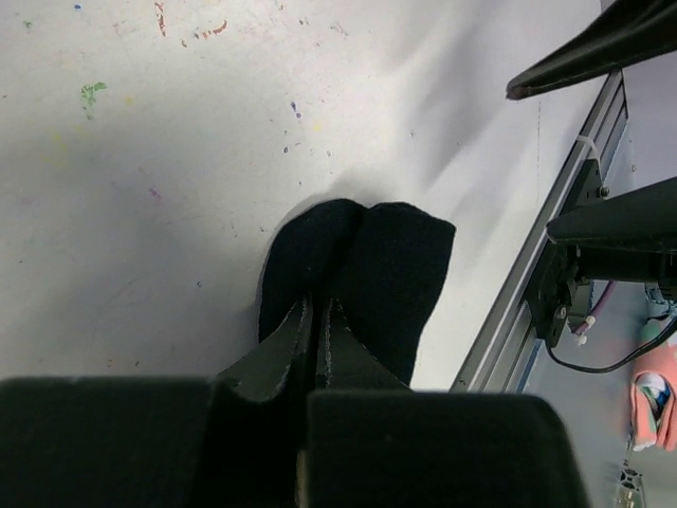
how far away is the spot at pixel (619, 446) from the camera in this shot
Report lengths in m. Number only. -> 0.605
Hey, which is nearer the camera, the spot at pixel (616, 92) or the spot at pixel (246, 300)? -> spot at pixel (246, 300)
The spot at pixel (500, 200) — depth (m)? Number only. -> 0.284
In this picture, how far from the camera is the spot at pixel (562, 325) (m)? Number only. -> 0.354
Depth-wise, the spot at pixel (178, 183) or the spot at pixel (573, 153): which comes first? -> spot at pixel (178, 183)
